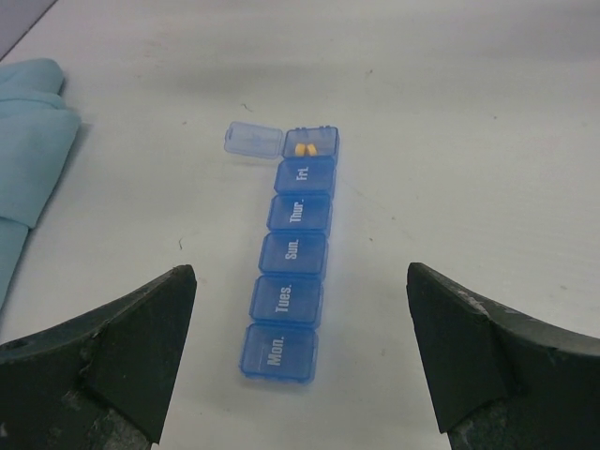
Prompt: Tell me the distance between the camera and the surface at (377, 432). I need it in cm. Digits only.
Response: 18.3

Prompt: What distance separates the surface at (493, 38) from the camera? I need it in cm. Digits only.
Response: 29.8

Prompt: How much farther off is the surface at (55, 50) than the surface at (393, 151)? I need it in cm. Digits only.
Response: 19.6

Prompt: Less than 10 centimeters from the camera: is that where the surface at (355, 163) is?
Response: no

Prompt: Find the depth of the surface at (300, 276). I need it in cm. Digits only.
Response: 21.2

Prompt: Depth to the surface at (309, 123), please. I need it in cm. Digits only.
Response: 29.8

